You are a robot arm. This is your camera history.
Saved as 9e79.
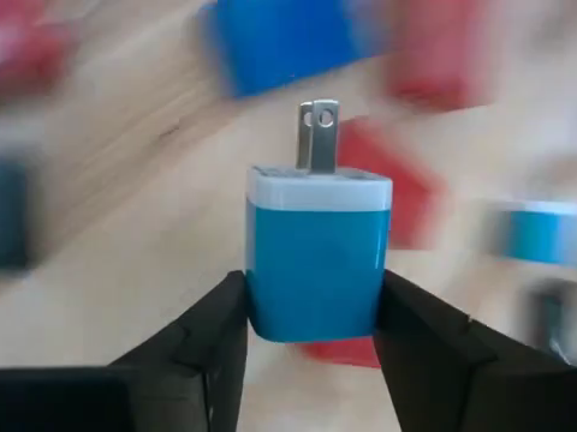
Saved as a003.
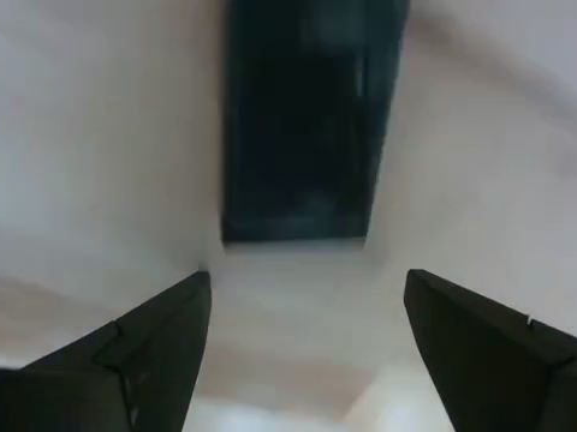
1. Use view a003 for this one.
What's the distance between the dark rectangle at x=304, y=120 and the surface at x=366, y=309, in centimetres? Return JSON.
{"answer_cm": 6.5}
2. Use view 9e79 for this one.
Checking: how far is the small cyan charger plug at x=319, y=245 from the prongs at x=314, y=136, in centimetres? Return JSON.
{"answer_cm": 2.5}
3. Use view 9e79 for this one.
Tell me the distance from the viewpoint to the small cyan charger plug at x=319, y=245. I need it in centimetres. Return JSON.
{"answer_cm": 8.5}
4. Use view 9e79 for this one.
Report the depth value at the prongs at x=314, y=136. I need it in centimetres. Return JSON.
{"answer_cm": 8.9}
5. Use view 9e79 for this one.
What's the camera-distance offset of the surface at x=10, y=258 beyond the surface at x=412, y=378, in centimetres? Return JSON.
{"answer_cm": 2.8}
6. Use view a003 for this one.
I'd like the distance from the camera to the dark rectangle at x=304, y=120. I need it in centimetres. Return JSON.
{"answer_cm": 9.0}
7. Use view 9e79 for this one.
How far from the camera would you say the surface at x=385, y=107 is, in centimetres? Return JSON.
{"answer_cm": 19.0}
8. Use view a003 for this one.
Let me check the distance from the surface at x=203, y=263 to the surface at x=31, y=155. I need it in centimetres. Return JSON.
{"answer_cm": 4.8}
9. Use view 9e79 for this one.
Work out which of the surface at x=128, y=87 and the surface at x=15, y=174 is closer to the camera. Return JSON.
{"answer": "surface at x=15, y=174"}
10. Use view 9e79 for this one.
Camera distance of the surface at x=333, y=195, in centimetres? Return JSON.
{"answer_cm": 8.3}
